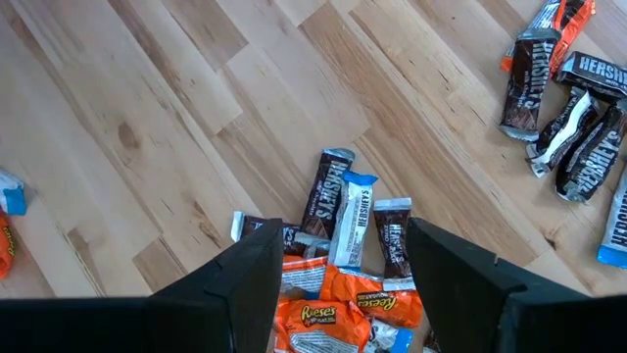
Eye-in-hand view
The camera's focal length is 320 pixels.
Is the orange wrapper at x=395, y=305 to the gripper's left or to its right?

right

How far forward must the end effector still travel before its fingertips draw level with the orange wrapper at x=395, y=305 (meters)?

approx. 0.110 meters

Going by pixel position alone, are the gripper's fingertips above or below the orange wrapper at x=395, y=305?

above

